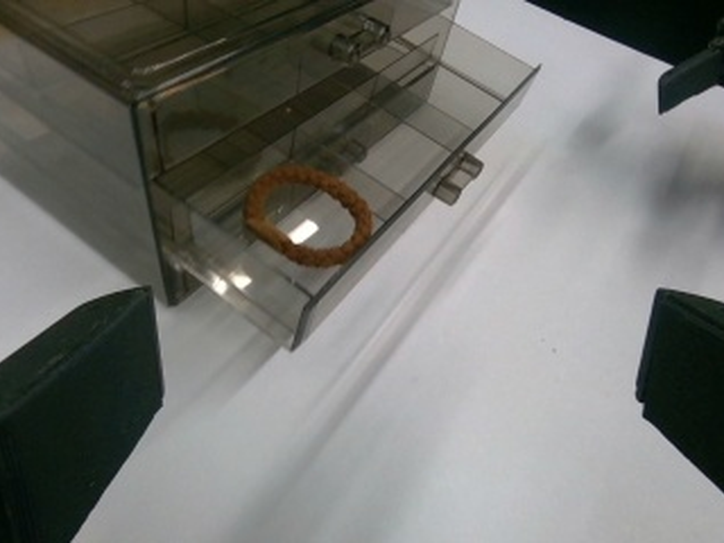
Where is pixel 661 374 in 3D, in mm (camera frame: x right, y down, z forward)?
(50, 17, 83)

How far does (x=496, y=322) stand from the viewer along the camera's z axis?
247 mm

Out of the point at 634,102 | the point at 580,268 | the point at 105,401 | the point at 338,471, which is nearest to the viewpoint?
the point at 105,401

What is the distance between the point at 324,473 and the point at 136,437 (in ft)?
0.393

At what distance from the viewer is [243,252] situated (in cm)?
16.1

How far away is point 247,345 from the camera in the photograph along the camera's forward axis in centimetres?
21.2

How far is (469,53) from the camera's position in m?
0.302

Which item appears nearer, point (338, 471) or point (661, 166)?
point (338, 471)

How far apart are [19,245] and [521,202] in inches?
10.69

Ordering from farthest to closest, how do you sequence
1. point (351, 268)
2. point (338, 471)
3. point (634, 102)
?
point (634, 102) → point (338, 471) → point (351, 268)

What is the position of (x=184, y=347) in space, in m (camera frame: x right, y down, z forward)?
(-0.075, 0.032, 0.206)

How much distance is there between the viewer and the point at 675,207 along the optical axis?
1.105 ft

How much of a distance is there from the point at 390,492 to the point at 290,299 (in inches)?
3.42

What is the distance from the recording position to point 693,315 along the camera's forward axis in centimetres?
7.8

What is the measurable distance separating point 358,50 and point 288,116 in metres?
0.041

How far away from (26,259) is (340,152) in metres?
0.160

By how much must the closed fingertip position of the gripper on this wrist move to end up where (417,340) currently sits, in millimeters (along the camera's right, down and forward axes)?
(18, 25, 117)

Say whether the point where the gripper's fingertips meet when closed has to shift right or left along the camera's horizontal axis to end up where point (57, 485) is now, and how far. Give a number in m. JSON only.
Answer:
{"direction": "left", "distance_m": 0.047}

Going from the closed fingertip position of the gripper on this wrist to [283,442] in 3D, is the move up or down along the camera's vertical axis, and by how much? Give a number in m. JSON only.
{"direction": "down", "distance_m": 0.059}

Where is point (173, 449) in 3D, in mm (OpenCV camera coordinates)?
(-70, 66, 181)

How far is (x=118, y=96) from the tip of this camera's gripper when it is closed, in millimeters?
98

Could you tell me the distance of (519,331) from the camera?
24.6cm

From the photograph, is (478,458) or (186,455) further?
(478,458)

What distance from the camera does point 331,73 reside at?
8.72 inches

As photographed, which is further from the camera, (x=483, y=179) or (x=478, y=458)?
(x=483, y=179)

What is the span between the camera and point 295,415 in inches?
7.79

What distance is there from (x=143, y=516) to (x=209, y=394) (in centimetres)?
4.8
